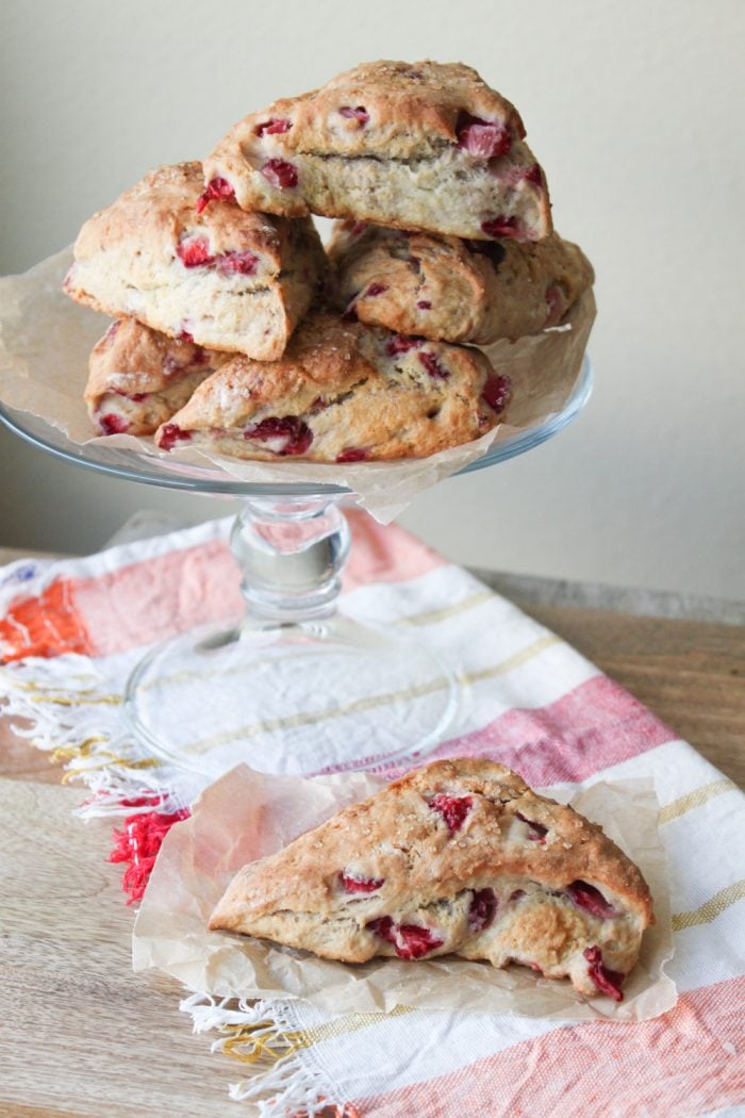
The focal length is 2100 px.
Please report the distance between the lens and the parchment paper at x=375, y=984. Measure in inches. 22.4 in
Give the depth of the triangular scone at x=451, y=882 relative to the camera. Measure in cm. 56.5 cm
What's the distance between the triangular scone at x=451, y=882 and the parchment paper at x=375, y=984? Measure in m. 0.035 m
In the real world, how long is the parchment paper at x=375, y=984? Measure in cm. 14.5 cm
